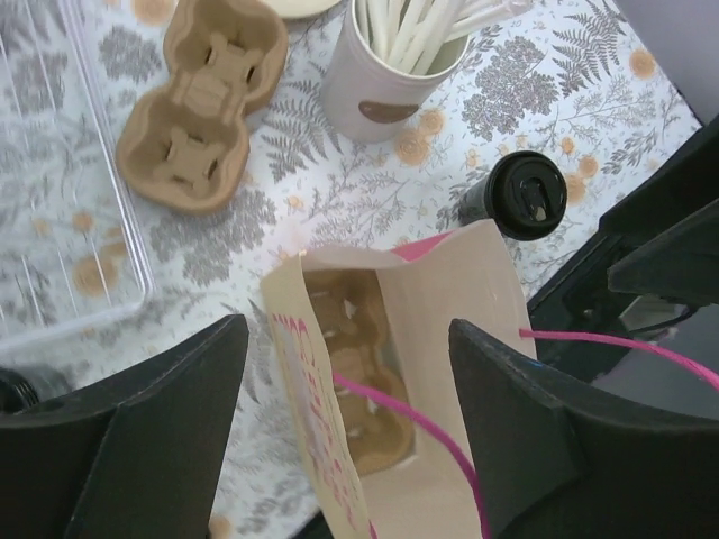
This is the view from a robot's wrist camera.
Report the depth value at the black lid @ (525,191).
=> 42.5 cm
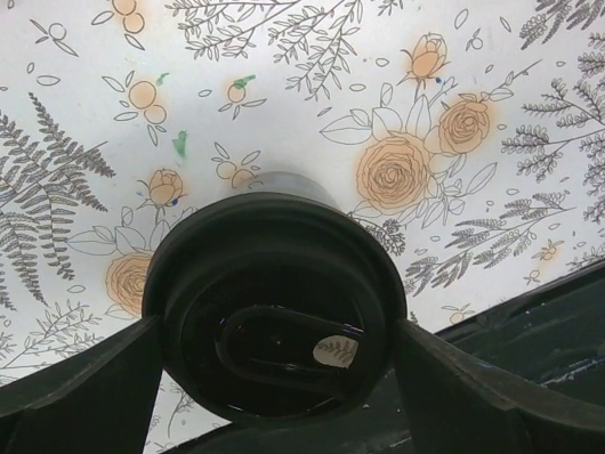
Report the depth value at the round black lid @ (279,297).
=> 13.6 cm
